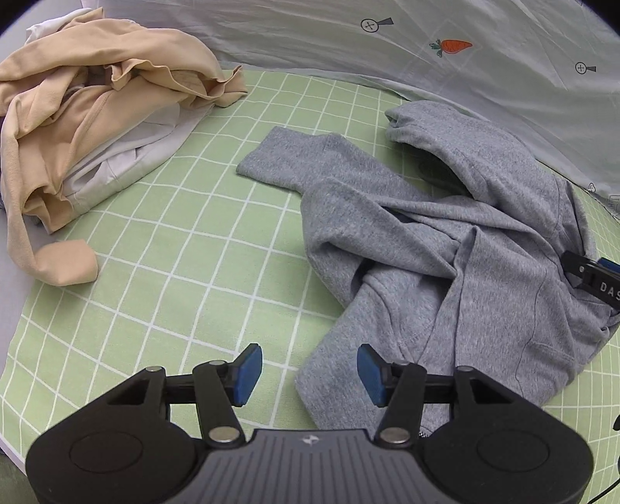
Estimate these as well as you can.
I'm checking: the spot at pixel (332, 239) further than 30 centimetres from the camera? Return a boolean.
False
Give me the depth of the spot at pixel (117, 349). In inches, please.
I'd say 7.8 inches.
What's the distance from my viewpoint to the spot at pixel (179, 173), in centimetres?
Looks like 28.0 centimetres.
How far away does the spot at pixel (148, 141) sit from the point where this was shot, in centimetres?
That's 27.4 centimetres.
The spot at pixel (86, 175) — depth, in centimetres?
22.5 centimetres from the camera.
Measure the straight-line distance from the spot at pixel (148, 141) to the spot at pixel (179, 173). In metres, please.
They're about 0.066 metres apart.
